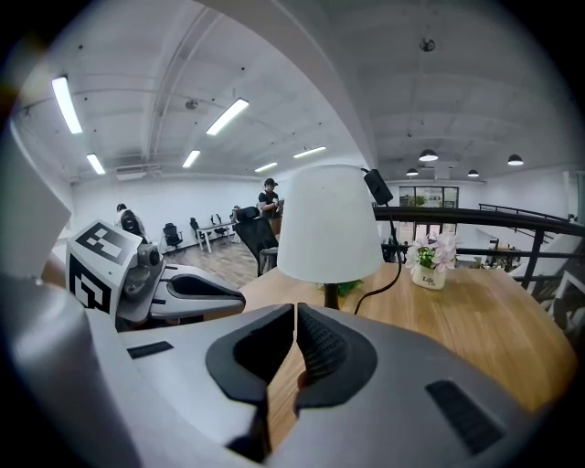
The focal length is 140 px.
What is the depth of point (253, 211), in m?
1.593
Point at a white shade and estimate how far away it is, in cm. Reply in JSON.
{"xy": [330, 239], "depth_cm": 19.8}
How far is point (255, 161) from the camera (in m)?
6.353
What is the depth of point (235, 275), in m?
2.389
